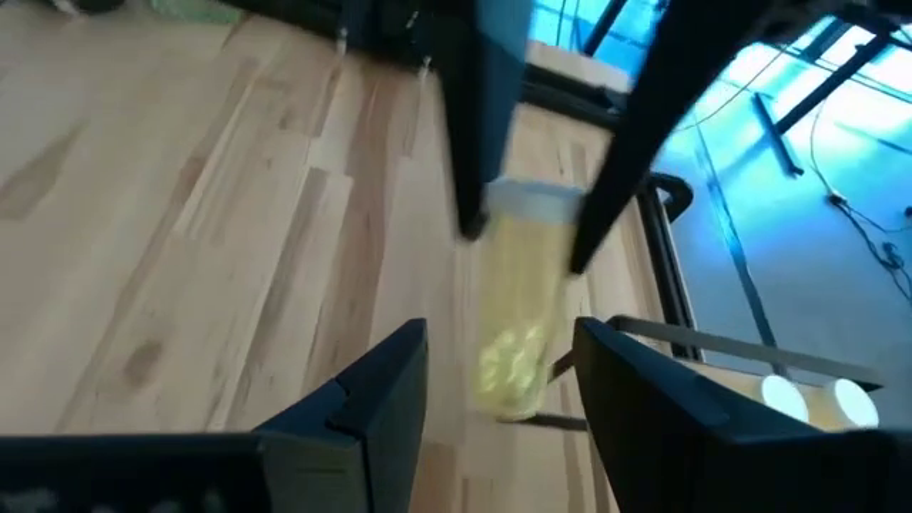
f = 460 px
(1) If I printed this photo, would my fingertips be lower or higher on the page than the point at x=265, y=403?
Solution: The fingertips are higher in the photo.
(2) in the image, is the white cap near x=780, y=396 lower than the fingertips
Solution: Yes.
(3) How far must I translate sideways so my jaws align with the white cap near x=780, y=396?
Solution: Something like 14.2 cm right.
